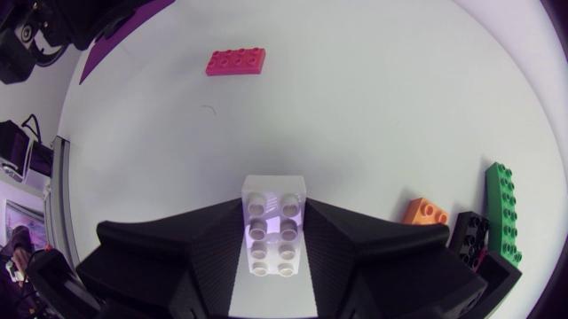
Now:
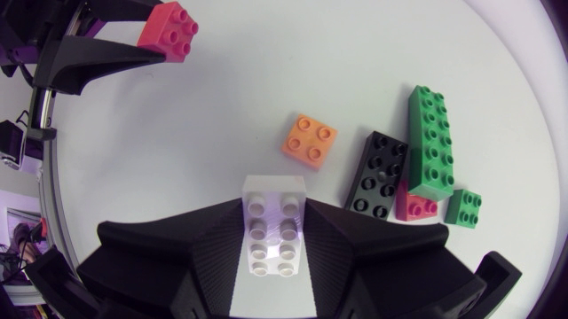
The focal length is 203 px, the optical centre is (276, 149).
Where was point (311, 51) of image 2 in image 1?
[415, 117]
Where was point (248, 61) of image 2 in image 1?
[353, 119]
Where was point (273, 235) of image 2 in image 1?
moved
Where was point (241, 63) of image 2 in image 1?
[345, 120]
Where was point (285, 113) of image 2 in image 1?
[397, 190]
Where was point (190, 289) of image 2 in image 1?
on the gripper
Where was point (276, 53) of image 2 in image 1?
[382, 114]
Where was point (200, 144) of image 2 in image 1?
hidden
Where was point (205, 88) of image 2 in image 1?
[301, 145]
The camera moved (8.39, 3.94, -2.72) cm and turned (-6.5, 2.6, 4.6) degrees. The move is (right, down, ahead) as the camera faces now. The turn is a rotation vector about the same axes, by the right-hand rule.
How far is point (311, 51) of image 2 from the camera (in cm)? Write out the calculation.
Same point in image 1: (415, 117)
Lens distortion: too large to triangulate
Depth: about 18.1 cm
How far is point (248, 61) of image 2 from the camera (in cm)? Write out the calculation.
Same point in image 1: (353, 119)
Lens distortion: too large to triangulate
Depth: about 18.9 cm
